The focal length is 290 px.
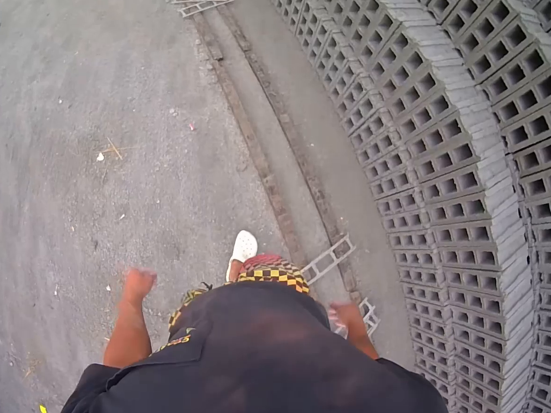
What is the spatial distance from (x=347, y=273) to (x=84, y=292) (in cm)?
138.8

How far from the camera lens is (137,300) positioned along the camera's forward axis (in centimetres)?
54.4

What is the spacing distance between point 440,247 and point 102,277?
1626 millimetres

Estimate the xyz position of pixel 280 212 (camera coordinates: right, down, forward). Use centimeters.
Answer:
(2.4, 2.7, 140.1)

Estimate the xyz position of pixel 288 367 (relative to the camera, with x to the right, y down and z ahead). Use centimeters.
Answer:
(1.5, 13.3, 21.2)

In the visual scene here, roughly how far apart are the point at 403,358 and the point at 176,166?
1680 mm

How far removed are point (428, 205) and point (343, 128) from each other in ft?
2.172

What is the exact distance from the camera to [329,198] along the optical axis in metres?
1.465

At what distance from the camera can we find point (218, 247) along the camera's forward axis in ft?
4.451

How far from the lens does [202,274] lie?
51.90 inches

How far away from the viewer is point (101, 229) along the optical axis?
1277 mm

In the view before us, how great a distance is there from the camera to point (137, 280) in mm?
587

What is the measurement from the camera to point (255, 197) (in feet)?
4.664

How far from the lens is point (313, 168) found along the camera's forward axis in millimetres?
1482

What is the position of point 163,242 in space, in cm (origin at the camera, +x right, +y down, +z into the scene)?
(-54.3, 17.6, 132.2)

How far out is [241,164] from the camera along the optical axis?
1437mm

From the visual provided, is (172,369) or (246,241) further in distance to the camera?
(246,241)

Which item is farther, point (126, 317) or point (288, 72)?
point (288, 72)

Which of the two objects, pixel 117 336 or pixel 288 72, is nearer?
pixel 117 336

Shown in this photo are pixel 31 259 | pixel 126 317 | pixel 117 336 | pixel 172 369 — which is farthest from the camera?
pixel 31 259

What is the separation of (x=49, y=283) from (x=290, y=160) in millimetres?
1491

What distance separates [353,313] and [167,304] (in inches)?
38.26

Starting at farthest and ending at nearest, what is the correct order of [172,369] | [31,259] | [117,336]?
[31,259] > [117,336] > [172,369]
